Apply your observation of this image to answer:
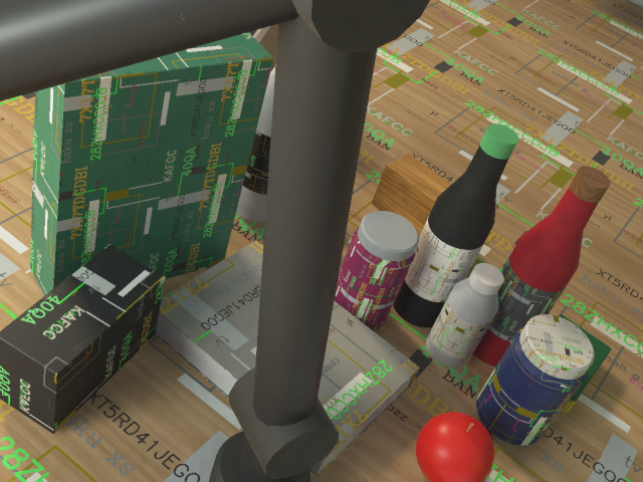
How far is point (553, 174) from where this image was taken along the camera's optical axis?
1.154 m

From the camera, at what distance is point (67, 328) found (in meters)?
0.654

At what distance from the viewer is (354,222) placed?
967 mm

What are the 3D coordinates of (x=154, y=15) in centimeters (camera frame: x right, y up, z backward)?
(-6.8, 9.2, -34.0)

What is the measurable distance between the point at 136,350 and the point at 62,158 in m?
0.195

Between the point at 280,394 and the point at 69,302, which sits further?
the point at 69,302

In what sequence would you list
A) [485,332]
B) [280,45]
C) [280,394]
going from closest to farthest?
[280,45], [280,394], [485,332]

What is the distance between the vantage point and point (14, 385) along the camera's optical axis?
659 millimetres

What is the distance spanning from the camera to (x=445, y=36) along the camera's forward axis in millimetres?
1385

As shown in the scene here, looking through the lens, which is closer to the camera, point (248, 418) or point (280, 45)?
point (280, 45)

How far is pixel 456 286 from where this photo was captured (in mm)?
804

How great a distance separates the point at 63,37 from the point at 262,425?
1.075ft

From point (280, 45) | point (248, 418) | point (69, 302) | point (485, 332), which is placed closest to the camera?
point (280, 45)

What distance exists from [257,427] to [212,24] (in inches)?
12.99

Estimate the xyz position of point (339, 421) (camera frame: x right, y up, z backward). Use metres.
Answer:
(0.015, -0.155, -0.714)

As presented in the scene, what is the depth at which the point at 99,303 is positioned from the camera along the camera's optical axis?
0.680 metres

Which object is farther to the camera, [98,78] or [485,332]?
[485,332]

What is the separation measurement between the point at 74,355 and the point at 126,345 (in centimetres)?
8.4

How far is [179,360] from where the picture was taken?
0.758 m

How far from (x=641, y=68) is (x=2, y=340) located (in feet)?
4.088

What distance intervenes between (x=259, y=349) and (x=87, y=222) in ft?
0.829

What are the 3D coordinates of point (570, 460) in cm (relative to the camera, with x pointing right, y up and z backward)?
(23.6, -20.8, -78.8)

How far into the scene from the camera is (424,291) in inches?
32.94
